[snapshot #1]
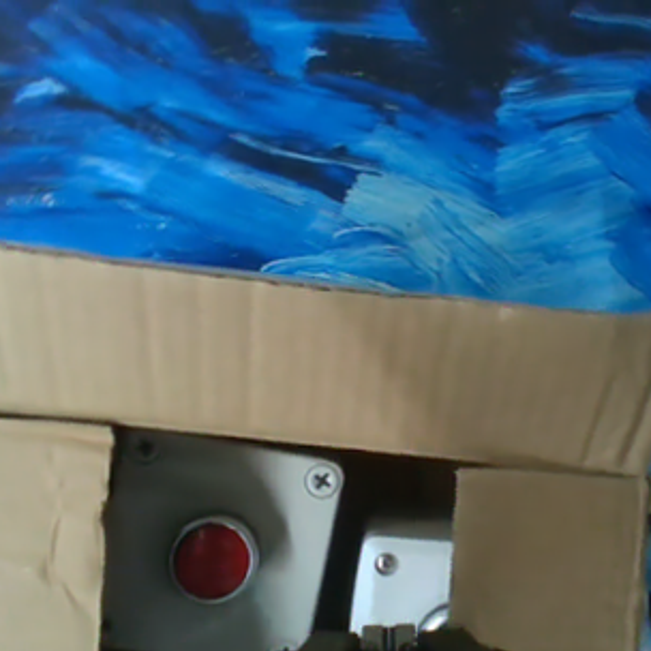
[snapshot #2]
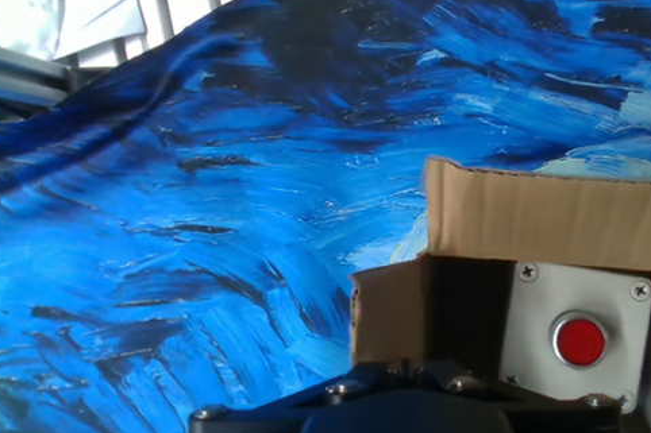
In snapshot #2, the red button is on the right.
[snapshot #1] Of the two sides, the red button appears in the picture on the left.
